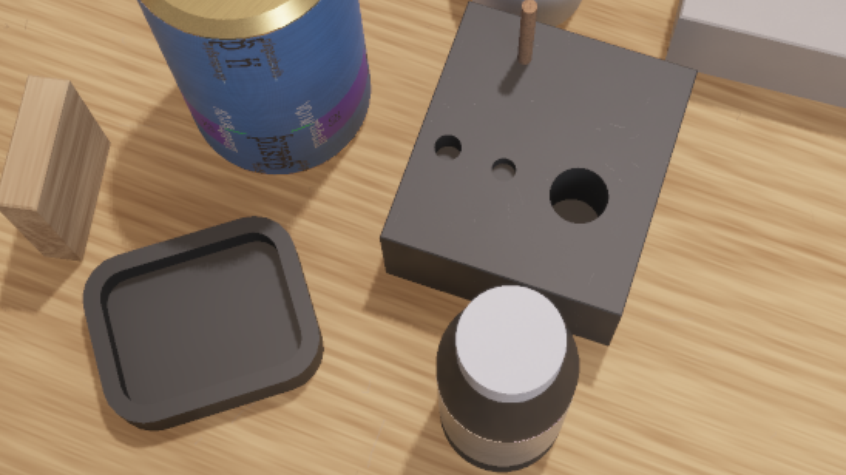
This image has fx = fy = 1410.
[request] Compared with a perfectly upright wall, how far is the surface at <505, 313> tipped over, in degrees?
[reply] 90 deg
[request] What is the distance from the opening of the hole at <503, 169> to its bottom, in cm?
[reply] 0.6 cm
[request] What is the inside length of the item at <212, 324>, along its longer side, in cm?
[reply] 6.2 cm
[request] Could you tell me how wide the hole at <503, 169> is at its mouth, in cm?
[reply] 0.8 cm
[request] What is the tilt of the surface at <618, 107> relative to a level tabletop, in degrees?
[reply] 0 deg
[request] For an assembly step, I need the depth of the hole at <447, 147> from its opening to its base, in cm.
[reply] 1.1 cm
